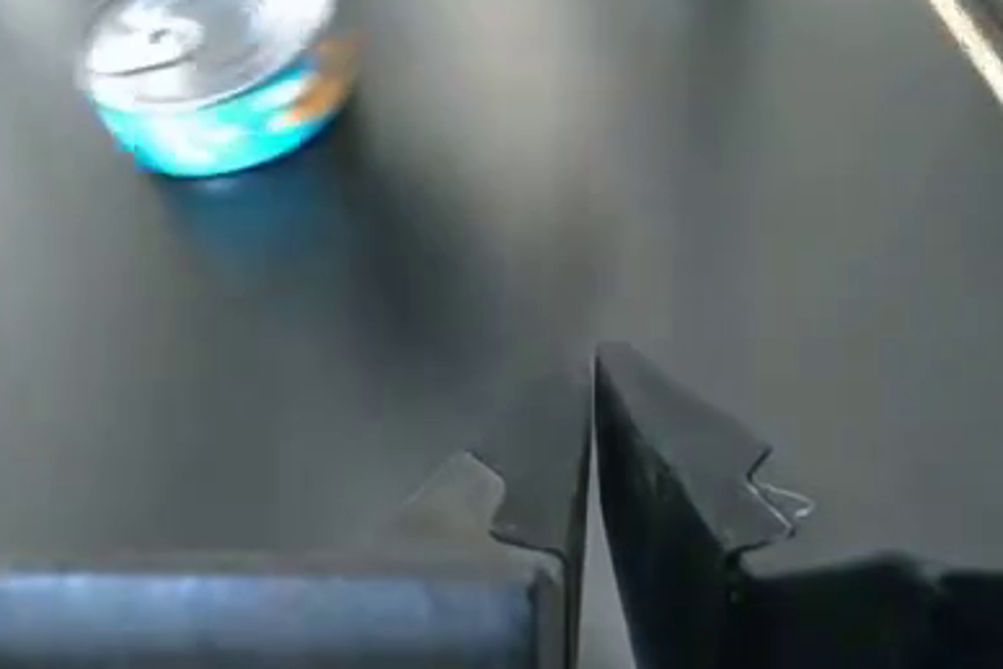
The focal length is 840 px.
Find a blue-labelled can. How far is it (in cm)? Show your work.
Pixel: (218, 55)
Endpoints: (91, 102), (334, 21)
Size in pixels = √((334 − 91)² + (102 − 21)²) = 256 px
Real size ≈ 7.8 cm
Distance = focal length × real size ÷ size in pixels = 840 × 7.8 ÷ 256 = 25.6 cm
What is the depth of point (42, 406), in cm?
22.5
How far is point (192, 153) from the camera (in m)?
0.26
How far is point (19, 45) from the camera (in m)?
0.33
